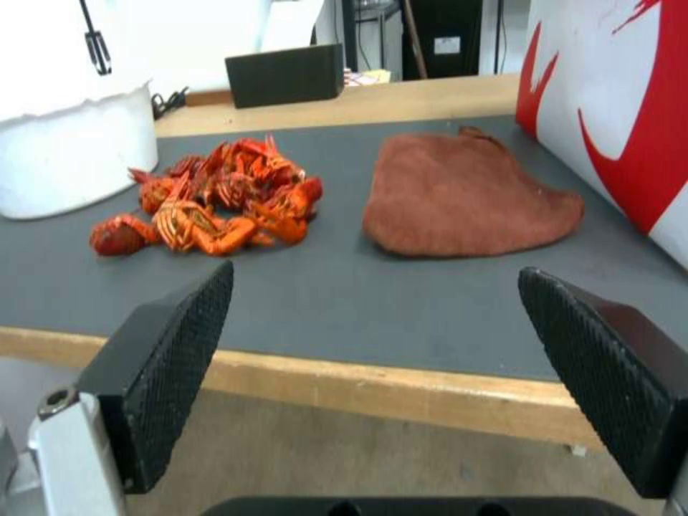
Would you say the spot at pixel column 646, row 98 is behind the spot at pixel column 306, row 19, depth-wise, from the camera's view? No
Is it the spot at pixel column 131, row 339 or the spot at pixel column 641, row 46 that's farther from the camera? The spot at pixel column 641, row 46
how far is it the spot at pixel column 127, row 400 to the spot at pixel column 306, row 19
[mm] 763 mm
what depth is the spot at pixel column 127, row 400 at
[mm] 70 mm
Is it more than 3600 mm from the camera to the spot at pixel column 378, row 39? No
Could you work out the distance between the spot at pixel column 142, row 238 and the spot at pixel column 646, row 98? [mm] 402 mm
